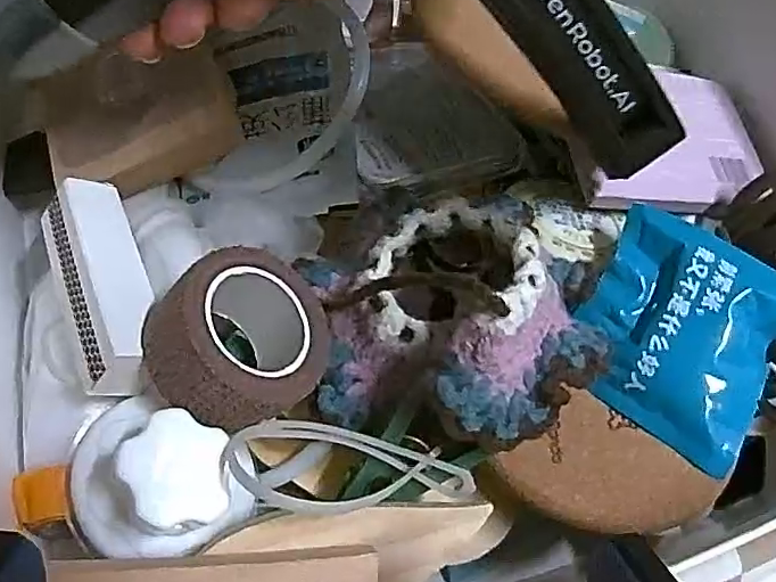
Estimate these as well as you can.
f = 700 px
Query: What gripper opening do I need for the brown tape roll located at (234, 345), in centimeters? Number only.
Result: 4.5
Query: What's the as-the-crow-flies distance from the brown tape roll located at (234, 345) to the blue packet located at (690, 314), in centimeters? Number only.
Result: 12.8
